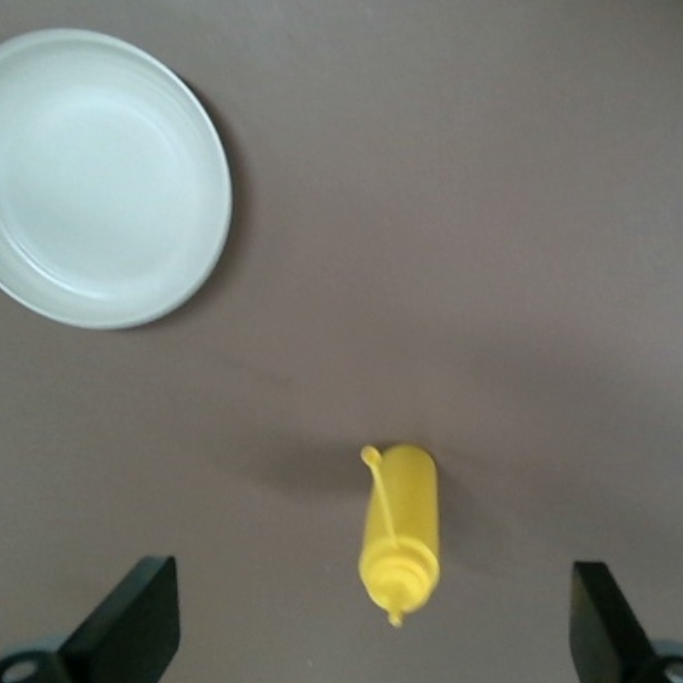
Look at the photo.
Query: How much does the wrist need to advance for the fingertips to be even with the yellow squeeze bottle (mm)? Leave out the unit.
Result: 240
